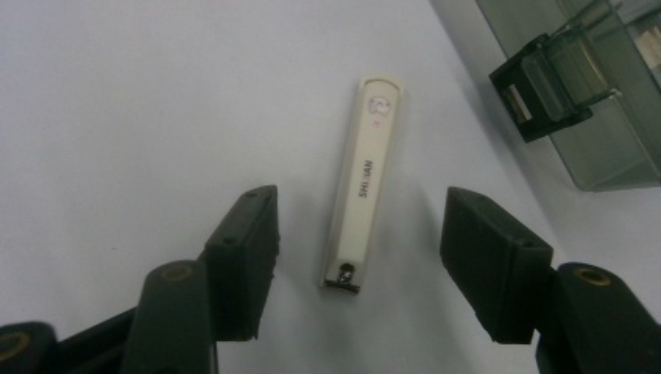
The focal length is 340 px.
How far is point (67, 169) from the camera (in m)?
0.111
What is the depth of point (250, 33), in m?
0.118
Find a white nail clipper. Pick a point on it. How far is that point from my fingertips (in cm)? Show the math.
Where the fingertips would meet: pixel (356, 206), depth ≈ 11.2 cm
White nail clipper: pixel (379, 91), depth ≈ 11.4 cm
Forward = object depth - fingertip depth = 11.4 - 11.2 = 0.2 cm
Right of the fingertips ≈ 0.8 cm
Down from the fingertips ≈ -3.9 cm
Straight-line distance = √(forward² + right² + down²) = √(0.2² + 0.8² + (-3.9)²) = 4.0 cm
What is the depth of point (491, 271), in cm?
7.1
